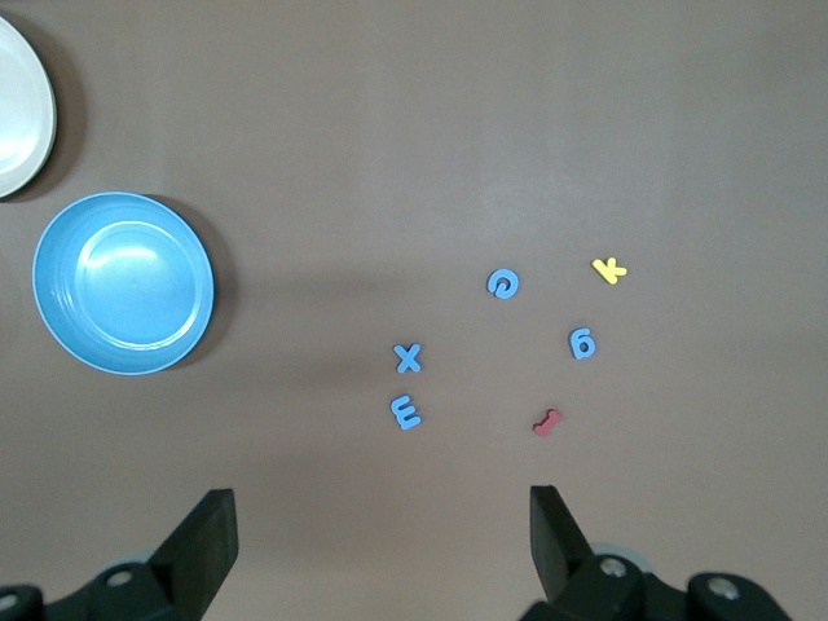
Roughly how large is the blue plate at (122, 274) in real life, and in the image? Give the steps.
Real size ≈ 19.6 cm
Edge pixels: (122, 193), (122, 373)
Size in pixels = 373 - 193 = 180 px
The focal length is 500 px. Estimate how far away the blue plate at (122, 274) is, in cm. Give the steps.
Distance from the camera = focal length × real size / size in pixels = 500 × 19.6 / 180 = 54.4 cm
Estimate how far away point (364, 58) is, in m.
0.521
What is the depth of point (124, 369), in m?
0.552
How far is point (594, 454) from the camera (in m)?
0.574
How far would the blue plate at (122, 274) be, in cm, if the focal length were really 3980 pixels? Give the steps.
Distance from the camera = focal length × real size / size in pixels = 3980 × 19.6 / 180 = 433.4 cm
